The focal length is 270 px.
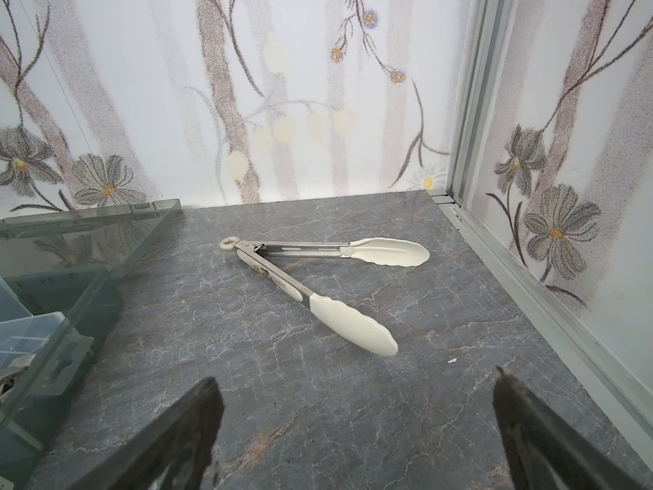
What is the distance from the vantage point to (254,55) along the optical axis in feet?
1.333

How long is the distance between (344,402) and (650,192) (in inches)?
12.19

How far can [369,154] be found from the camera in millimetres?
485

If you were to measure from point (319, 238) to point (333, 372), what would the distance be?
0.607 feet

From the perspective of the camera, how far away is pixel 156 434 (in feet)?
0.241

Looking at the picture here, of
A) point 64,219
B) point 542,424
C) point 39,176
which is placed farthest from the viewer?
point 39,176

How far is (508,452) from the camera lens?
0.083 metres

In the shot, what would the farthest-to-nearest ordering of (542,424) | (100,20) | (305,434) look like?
1. (100,20)
2. (305,434)
3. (542,424)

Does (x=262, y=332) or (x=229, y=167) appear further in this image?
(x=229, y=167)

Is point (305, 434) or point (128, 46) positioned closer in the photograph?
point (305, 434)

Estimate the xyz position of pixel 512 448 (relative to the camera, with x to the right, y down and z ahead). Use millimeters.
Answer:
(57, 58, 81)

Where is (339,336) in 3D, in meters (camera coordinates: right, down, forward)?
(0.013, 0.078, 0.256)

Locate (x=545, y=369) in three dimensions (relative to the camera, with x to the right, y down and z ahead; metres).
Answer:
(0.180, 0.096, 0.212)

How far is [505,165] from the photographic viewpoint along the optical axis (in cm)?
38.9

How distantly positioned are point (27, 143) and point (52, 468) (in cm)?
44.8

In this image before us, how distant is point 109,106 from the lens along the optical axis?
1.408 ft

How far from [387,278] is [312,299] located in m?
0.095

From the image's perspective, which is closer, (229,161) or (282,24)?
(282,24)

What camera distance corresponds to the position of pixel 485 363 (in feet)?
0.728

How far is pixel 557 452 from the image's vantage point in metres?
0.062

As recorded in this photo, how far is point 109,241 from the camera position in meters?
0.406

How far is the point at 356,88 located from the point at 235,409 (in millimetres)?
425

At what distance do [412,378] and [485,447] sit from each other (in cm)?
6.1
